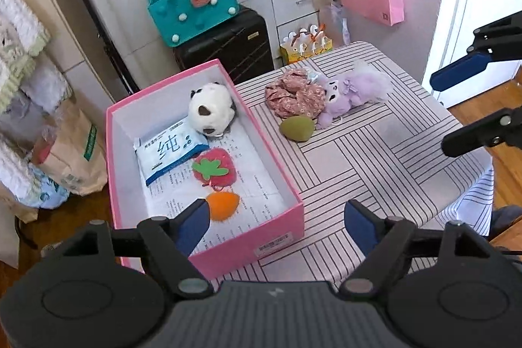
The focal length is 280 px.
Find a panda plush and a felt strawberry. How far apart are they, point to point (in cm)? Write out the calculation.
Panda plush: pixel (210, 108), depth ≈ 41.1 cm
Felt strawberry: pixel (214, 168), depth ≈ 39.2 cm
Offset in the image plane ≈ 8.8 cm
Depth offset = 41.1 − 39.2 = 1.9 cm
Total distance = √(offset in the image plane² + depth offset²) = √(8.8² + 1.9²) = 9.0 cm
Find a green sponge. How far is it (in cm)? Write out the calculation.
Location: (297, 129)
Opposite edges: (279, 130), (315, 127)
Apparent size = √((315 − 279)² + (130 − 127)²) = 36 px
Real size ≈ 5.6 cm
Distance from the camera = focal length × real size ÷ apparent size = 280 × 5.6 ÷ 36 = 43.6 cm
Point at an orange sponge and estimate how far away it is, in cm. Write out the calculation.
Location: (223, 205)
Opposite edges: (222, 190), (224, 221)
Apparent size = √((224 − 222)² + (221 − 190)²) = 31 px
Real size ≈ 4.2 cm
Distance from the camera = focal length × real size ÷ apparent size = 280 × 4.2 ÷ 31 = 37.9 cm
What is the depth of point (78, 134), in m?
0.95
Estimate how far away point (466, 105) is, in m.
1.24
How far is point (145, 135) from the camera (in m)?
0.47
